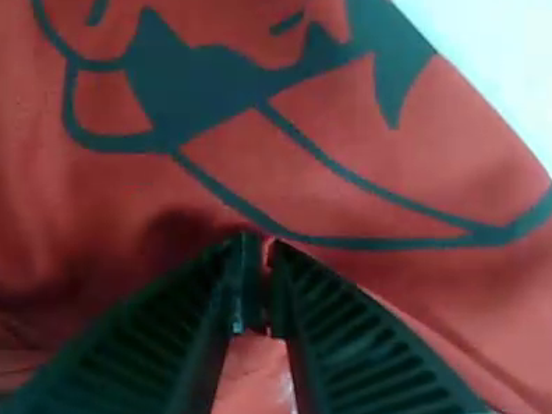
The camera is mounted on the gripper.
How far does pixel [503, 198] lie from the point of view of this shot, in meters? 0.137 meters
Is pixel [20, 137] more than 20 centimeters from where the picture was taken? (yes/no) No
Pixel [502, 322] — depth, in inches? 5.7 inches
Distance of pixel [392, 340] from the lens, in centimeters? 10.0 centimeters
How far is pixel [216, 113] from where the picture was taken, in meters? 0.135 meters
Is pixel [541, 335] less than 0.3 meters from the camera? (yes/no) Yes
